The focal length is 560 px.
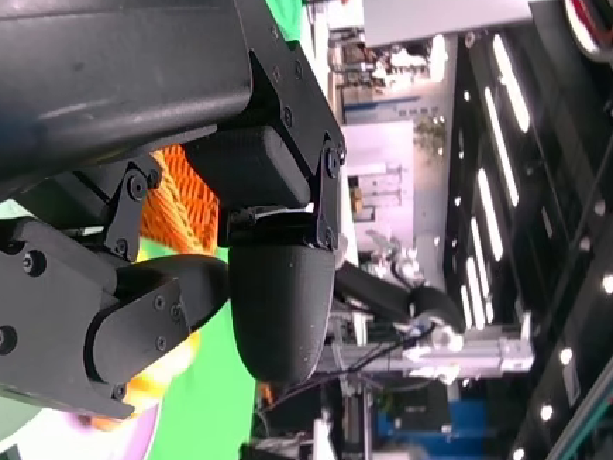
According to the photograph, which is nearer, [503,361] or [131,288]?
[131,288]

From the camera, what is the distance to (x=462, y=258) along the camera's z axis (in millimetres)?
6105

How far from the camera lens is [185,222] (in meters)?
0.369

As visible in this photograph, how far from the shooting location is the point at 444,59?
212.92 inches

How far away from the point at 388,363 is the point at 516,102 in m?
3.949

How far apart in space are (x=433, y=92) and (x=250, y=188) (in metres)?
5.664

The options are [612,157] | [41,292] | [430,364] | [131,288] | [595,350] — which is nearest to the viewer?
[41,292]

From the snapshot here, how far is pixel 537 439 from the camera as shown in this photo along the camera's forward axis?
603.4 centimetres

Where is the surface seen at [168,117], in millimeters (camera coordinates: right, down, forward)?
(-20, -16, 78)

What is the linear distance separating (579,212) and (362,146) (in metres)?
2.181

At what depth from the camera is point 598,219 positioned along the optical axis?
5.084m

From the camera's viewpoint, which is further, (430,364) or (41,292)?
(430,364)

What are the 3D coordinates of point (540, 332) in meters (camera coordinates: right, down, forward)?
(2.510, 1.105, 6.072)

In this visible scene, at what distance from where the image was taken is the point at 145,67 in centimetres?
7.5

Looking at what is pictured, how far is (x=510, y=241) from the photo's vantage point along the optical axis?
19.829 ft

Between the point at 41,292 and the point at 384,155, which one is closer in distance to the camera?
the point at 41,292

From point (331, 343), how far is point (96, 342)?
8.843 ft

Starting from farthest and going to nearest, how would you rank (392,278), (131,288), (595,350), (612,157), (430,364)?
(595,350) > (612,157) > (430,364) > (392,278) > (131,288)

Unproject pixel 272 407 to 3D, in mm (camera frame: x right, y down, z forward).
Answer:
(-185, 958, 2942)

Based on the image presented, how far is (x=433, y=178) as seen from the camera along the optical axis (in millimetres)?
5706

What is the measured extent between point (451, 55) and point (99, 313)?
574.7 centimetres

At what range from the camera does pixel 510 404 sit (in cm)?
610.6

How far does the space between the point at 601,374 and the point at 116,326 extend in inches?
242.04
